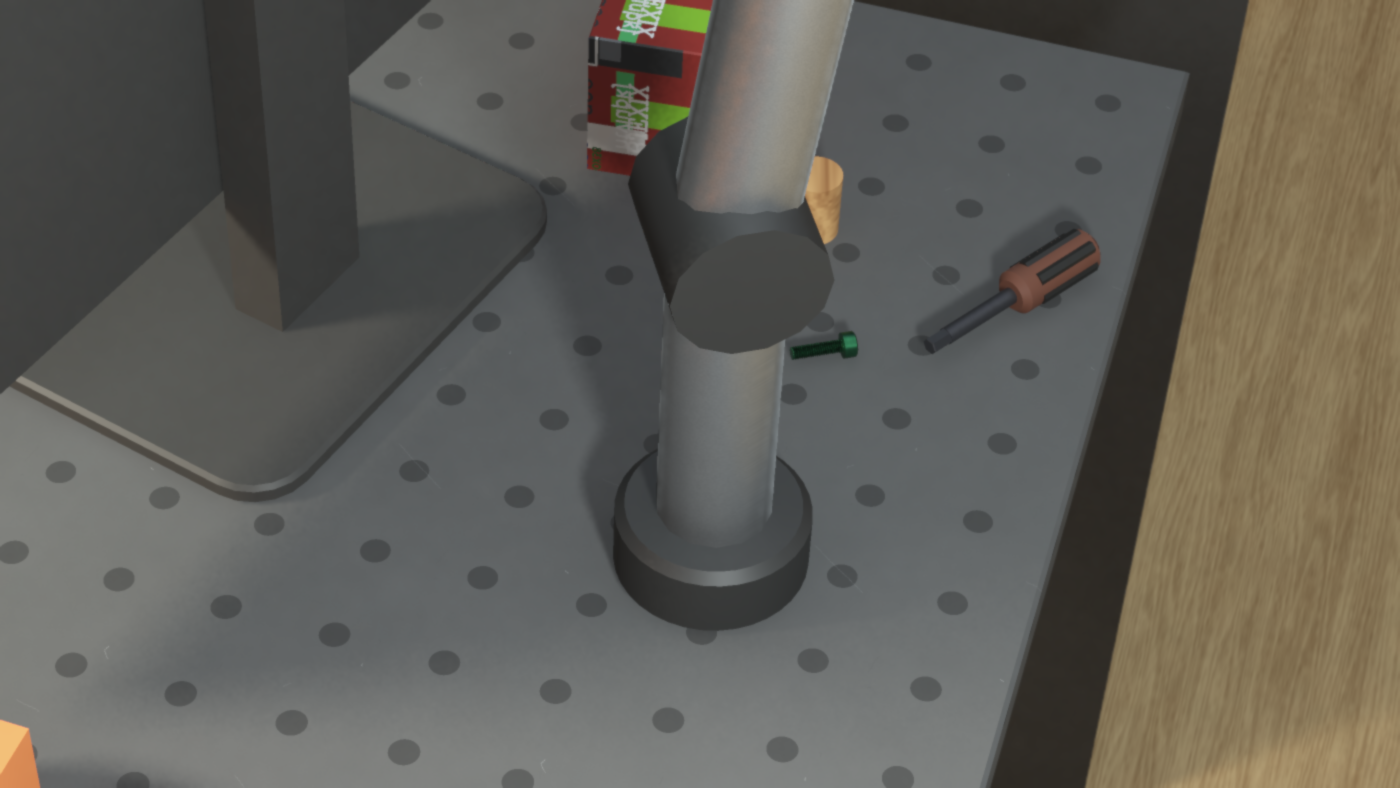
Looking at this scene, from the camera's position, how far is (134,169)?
4.000ft

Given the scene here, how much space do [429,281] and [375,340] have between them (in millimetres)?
42

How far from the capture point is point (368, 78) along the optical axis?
1.453 metres

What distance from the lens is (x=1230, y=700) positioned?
240.4cm

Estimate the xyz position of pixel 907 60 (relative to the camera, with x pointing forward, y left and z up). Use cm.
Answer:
(147.5, -9.8, 15.7)

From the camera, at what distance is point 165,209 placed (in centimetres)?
125.2

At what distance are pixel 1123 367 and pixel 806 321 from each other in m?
0.894

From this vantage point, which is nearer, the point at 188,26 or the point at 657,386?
the point at 188,26

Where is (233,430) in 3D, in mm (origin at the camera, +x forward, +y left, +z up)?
(1283, 191, -15)

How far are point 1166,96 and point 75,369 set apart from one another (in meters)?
0.521

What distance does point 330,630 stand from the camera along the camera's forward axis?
1.226 m

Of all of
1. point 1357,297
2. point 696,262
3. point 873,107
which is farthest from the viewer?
point 1357,297

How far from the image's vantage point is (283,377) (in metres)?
1.305

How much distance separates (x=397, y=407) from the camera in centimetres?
130.9

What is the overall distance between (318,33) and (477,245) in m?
0.152

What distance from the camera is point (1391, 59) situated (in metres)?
2.940
